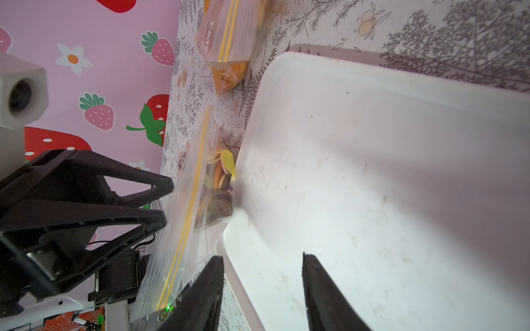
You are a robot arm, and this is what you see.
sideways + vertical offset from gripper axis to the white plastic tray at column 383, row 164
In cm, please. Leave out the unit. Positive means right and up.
(8.2, 3.0)
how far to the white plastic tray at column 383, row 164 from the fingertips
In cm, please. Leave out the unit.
10.1
